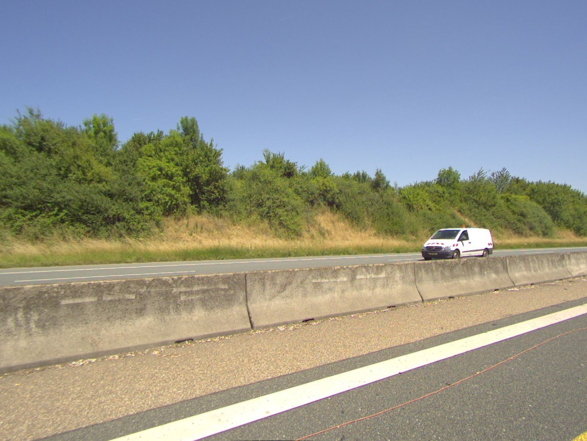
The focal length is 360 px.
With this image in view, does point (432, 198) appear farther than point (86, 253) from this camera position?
Yes

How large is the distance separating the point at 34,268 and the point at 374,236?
29994 millimetres

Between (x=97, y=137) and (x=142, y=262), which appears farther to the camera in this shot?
(x=97, y=137)

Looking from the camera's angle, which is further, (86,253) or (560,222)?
(560,222)

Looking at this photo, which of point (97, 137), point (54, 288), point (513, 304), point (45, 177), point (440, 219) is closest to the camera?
point (513, 304)

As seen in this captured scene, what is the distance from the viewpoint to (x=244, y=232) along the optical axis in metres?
29.5

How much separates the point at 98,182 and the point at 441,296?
23541 mm

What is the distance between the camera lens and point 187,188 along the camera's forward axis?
28.9m

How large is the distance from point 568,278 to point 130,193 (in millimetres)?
24223

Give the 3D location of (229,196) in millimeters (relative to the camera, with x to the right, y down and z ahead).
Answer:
(-5663, -2006, 31617)

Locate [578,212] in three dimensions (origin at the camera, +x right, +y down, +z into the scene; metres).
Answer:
(60.71, -1.67, 80.32)

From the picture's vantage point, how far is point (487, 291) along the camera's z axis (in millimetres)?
8628

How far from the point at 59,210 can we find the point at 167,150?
51.5ft

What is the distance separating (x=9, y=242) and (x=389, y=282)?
20834 mm

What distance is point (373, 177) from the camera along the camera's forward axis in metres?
45.8

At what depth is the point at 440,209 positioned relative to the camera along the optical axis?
157 ft

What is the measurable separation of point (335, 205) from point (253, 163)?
33.5 feet

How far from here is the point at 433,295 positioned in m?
7.72

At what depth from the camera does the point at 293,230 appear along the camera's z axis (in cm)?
3189

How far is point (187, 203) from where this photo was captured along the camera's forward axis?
29.2 metres

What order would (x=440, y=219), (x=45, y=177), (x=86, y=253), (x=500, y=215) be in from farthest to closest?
(x=500, y=215), (x=440, y=219), (x=45, y=177), (x=86, y=253)

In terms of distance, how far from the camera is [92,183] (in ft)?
78.3

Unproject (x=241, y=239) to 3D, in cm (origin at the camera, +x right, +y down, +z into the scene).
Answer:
(-357, 125, 2462)
